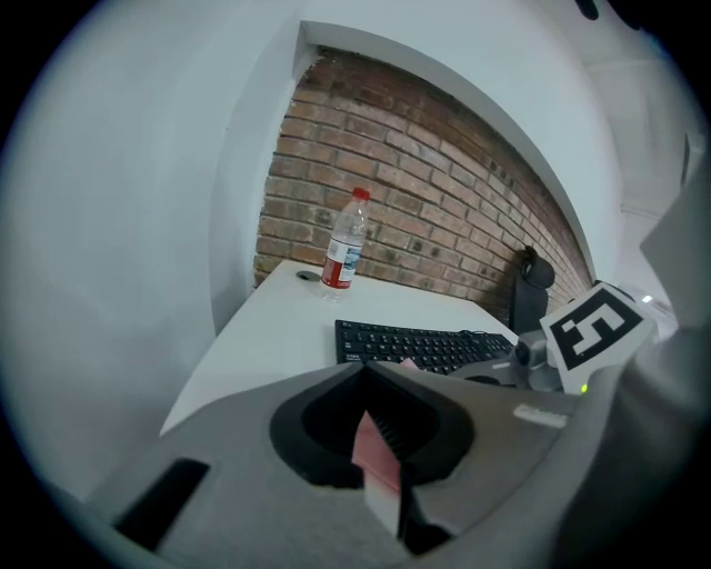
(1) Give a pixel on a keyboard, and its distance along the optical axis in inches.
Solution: (422, 343), 9 in
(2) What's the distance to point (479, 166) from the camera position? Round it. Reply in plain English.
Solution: From the look of it, point (479, 166) is 18 in from the camera.
